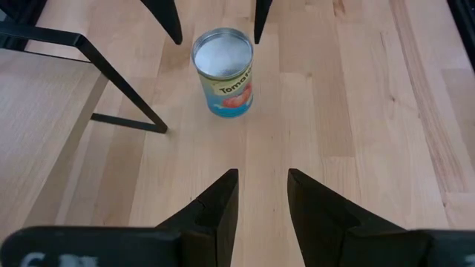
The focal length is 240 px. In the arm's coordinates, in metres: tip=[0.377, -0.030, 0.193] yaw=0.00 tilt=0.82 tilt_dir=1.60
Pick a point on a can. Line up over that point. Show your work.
Can: pixel (223, 50)
Where the gripper would land: (253, 227)
Offset right in the image ~ -0.030 m
Offset up in the image ~ 0.165 m
Image right, in the arm's axes = (cos(yaw), sin(yaw)) = (cos(0.00), sin(0.00)) = (1.000, 0.000)
Image up, in the arm's axes = (-sin(yaw), cos(yaw)) = (0.000, 1.000)
Move = offset right * image right + offset up * image up = -0.030 * (1.000, 0.000) + 0.165 * (0.000, 1.000) = (-0.030, 0.165) m
Goal = tip + move = (0.377, -0.030) + (-0.030, 0.165) = (0.347, 0.135) m
Length of the move = sqrt((-0.030)**2 + 0.165**2) = 0.168 m
Lined up already (within 0.02 m)? 0.168 >= 0.02, so no
